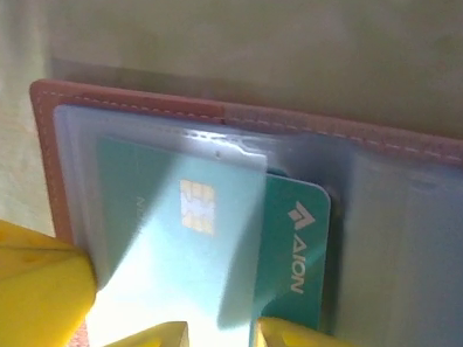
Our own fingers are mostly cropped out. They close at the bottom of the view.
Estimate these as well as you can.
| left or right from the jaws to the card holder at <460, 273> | Right. |
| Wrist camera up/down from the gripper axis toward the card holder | Up. |
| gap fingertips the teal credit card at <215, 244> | 2 centimetres. |
